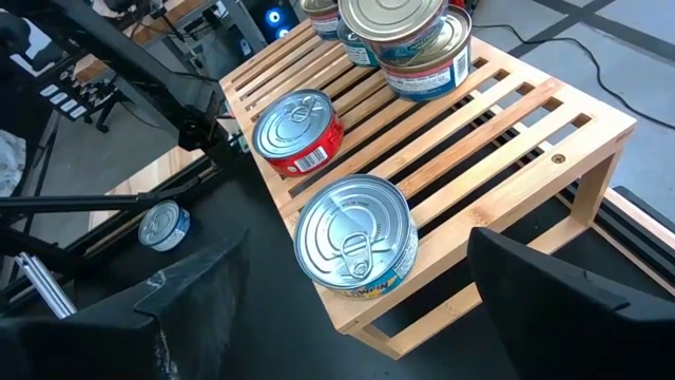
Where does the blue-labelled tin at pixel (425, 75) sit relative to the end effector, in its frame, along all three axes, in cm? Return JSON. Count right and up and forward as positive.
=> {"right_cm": 6.5, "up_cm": 4.3, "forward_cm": 20.8}
